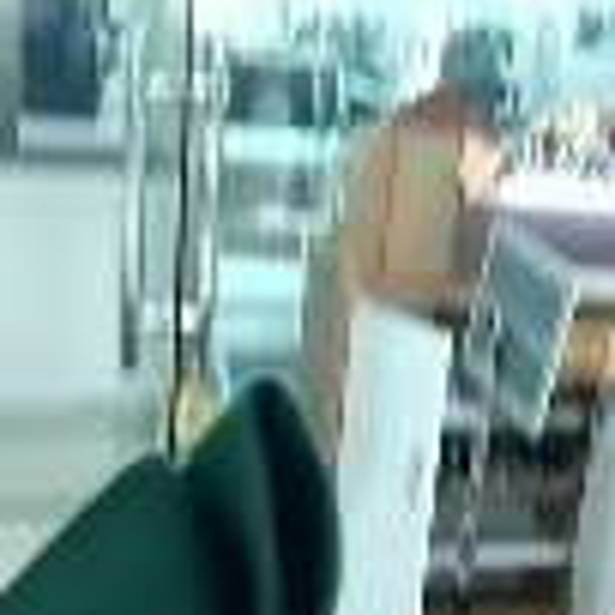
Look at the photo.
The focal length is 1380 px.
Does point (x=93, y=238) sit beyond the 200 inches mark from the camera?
No
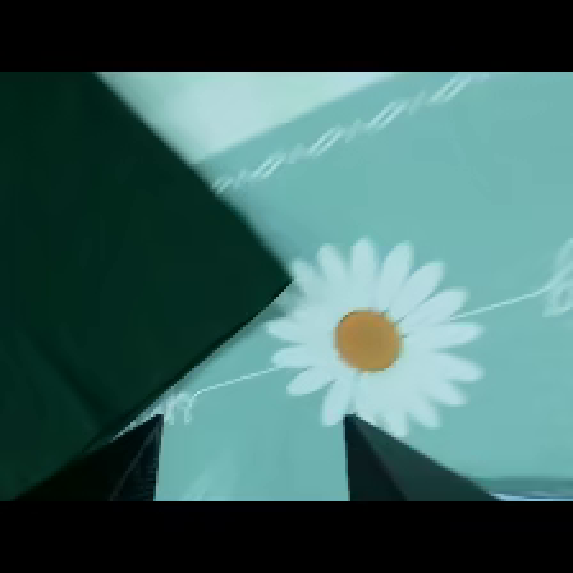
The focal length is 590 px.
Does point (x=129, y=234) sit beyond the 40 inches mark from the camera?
No
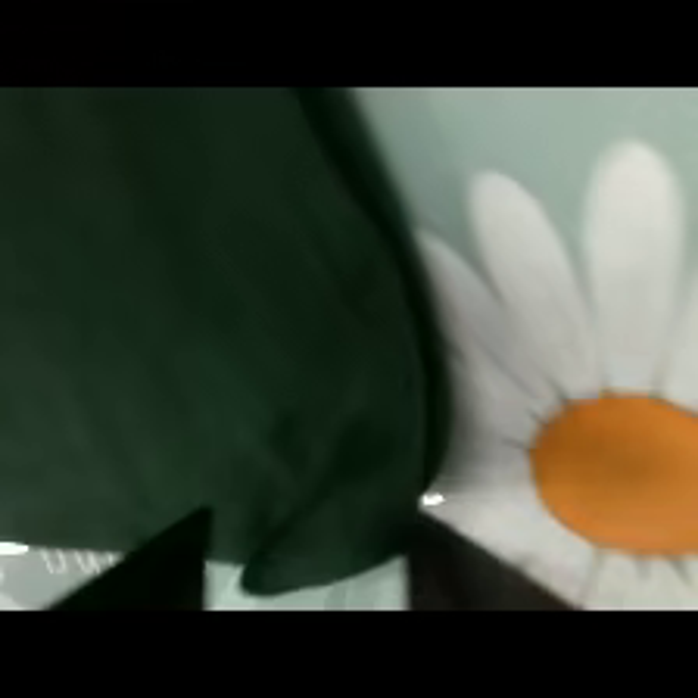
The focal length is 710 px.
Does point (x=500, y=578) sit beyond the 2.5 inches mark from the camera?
Yes
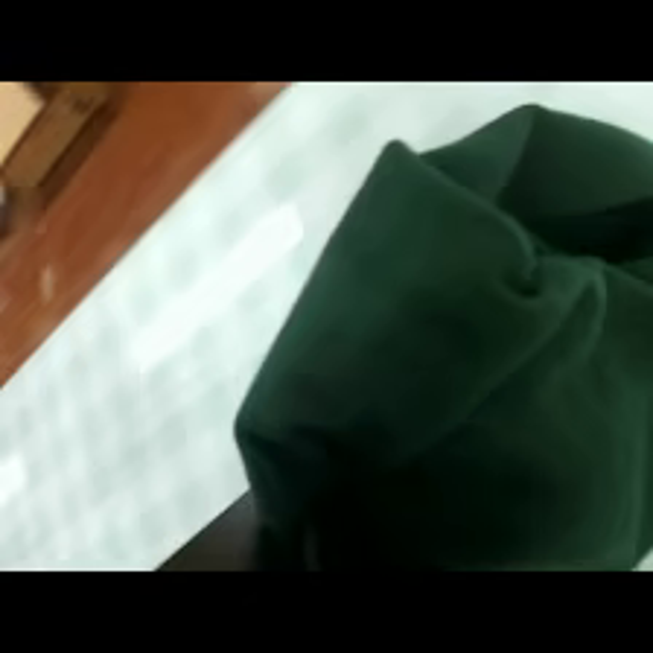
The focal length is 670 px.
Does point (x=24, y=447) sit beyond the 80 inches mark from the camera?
No
